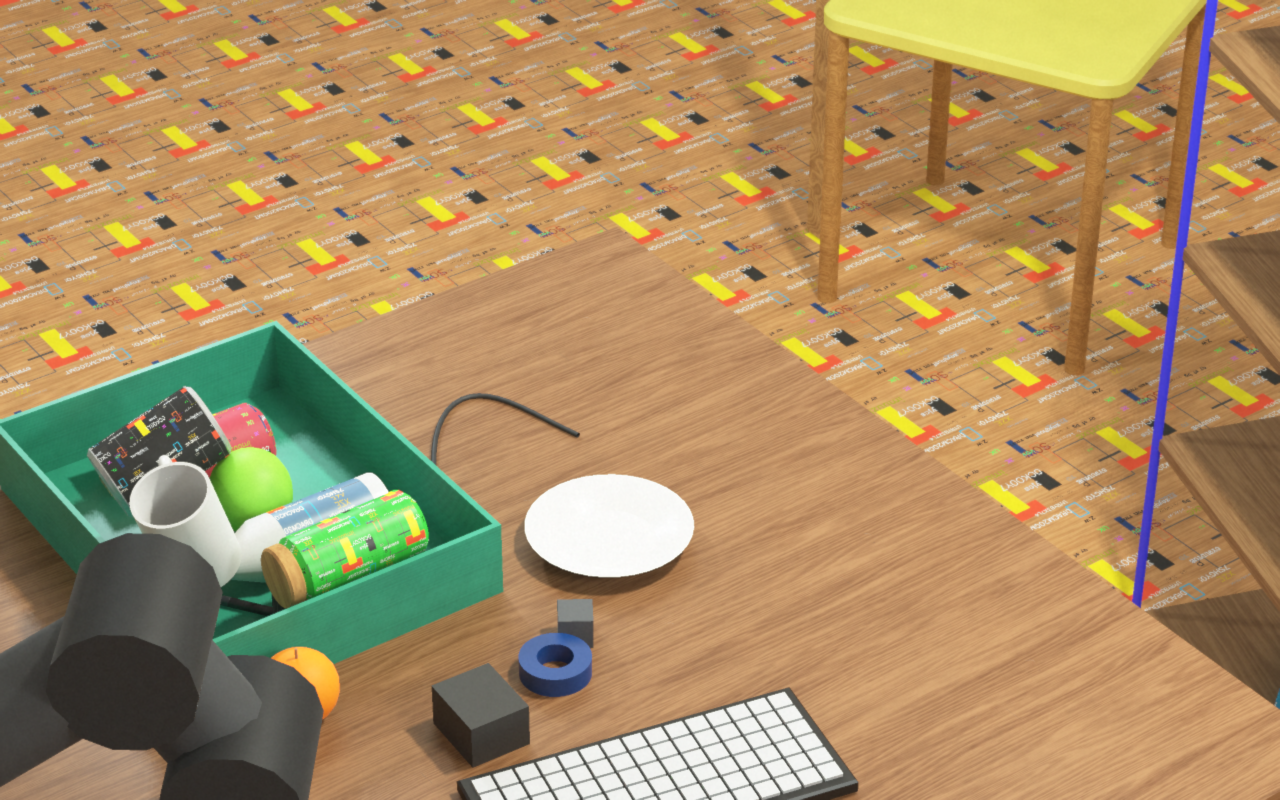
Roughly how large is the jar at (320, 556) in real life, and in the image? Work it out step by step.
True size ≈ 14.6 cm
Endpoints: (265, 580), (422, 515)
Size in the image = √((422 − 265)² + (580 − 515)²) = 170 px
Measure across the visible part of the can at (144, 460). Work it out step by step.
True size ≈ 11.1 cm
Endpoints: (107, 486), (212, 416)
Size in the image = √((212 − 107)² + (486 − 416)²) = 126 px
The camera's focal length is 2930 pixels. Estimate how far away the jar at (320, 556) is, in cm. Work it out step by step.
Distance = focal length × true size / size in the image = 2930 × 14.6 / 170 = 251.6 cm
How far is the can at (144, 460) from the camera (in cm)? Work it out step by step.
Distance = focal length × true size / size in the image = 2930 × 11.1 / 126 = 258.1 cm
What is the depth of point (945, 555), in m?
2.655
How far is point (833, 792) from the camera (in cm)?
238.2
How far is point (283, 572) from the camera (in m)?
2.487
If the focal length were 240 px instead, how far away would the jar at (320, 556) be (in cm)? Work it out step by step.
Distance = focal length × true size / size in the image = 240 × 14.6 / 170 = 20.6 cm
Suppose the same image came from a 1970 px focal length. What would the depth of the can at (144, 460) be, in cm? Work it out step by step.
Distance = focal length × true size / size in the image = 1970 × 11.1 / 126 = 173.5 cm
